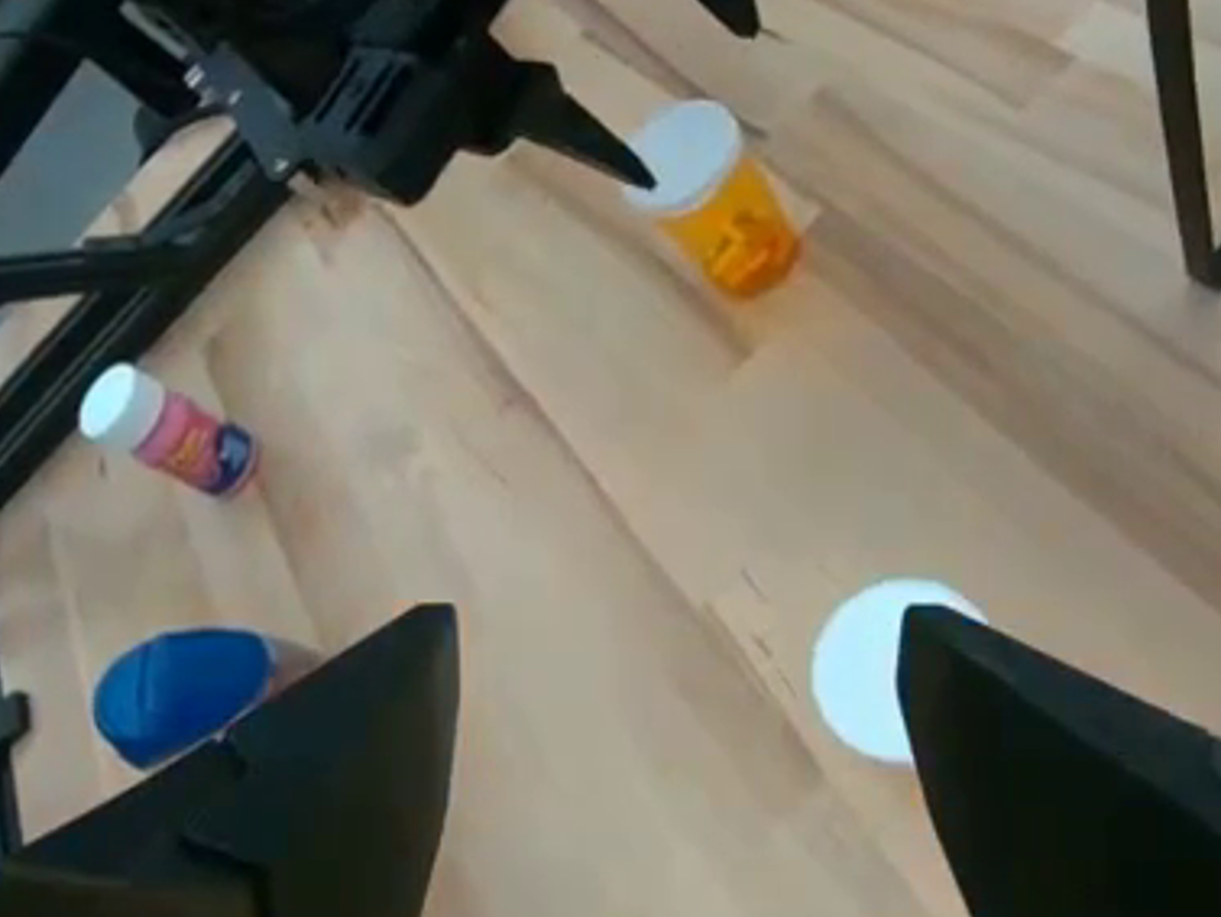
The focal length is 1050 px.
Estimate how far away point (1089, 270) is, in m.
0.338
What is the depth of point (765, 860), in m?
0.314
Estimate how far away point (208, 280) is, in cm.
64.1
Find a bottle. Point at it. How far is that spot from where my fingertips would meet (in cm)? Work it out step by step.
Where the fingertips would meet: at (692, 644), depth ~ 10.9 cm
Bottle: at (140, 419), depth ~ 48.3 cm
Ahead = object depth - fingertip depth = 48.3 - 10.9 = 37.4 cm
Right of the fingertips ~ -21.8 cm
Down from the fingertips ~ -3.9 cm
Straight-line distance = sqrt(ahead**2 + right**2 + down**2) = sqrt(37.4**2 + (-21.8)**2 + (-3.9)**2) = 43.5 cm
